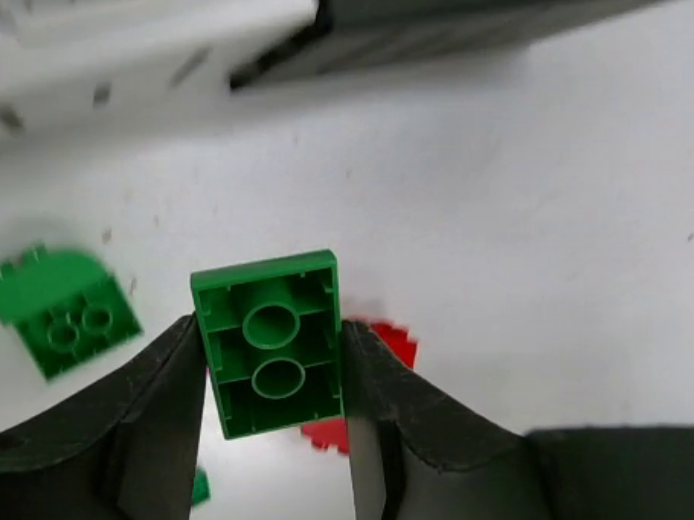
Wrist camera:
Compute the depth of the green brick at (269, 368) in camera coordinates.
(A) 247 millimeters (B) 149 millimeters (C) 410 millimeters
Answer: B
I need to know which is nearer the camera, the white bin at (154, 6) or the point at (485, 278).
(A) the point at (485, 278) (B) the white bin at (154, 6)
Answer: B
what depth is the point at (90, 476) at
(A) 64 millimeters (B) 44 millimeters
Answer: A
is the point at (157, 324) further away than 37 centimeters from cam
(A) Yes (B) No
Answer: B
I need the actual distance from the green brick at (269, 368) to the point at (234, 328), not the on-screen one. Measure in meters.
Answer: 0.014 meters
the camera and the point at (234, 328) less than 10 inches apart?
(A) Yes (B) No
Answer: A
